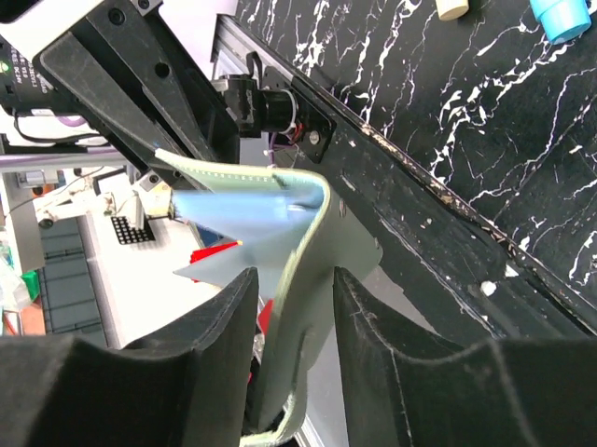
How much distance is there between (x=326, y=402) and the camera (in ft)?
2.03

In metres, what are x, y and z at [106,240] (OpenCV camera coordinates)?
(-1.456, 0.102, 2.755)

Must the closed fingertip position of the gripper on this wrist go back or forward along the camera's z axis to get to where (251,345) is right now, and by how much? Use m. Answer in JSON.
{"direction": "back", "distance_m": 0.028}

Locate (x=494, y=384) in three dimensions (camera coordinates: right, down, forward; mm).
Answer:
(19, 15, 34)

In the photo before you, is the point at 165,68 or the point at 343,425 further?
the point at 343,425

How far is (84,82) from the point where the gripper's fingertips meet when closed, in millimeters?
146

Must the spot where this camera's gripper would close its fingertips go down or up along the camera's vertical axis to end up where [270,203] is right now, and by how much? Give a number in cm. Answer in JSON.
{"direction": "up", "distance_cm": 2.9}

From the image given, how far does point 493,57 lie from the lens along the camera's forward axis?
0.32 meters

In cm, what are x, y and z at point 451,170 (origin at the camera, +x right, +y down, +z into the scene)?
(15.4, -5.7, 36.8)

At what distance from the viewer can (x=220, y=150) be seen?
0.23 meters

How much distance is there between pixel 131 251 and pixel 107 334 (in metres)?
0.72

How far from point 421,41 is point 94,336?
243.1 cm

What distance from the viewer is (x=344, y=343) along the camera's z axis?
0.373ft

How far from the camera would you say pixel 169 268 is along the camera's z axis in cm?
277.5

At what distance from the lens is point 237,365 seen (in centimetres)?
9.7

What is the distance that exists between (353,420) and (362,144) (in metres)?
0.41

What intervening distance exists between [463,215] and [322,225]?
27.9cm

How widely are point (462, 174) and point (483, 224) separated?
5.3 centimetres

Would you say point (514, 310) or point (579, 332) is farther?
point (514, 310)

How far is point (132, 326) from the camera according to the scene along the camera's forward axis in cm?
233.4

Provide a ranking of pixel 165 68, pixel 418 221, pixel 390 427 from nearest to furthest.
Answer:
pixel 390 427 → pixel 165 68 → pixel 418 221

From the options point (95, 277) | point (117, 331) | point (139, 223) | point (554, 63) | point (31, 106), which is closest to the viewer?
point (31, 106)

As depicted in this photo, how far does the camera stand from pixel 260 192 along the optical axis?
0.14m

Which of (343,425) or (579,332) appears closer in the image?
(579,332)

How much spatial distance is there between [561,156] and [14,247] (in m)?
1.08

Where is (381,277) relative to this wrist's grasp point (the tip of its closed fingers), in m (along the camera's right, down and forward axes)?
(0.108, 0.044, 0.321)

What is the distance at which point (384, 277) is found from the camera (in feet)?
1.53
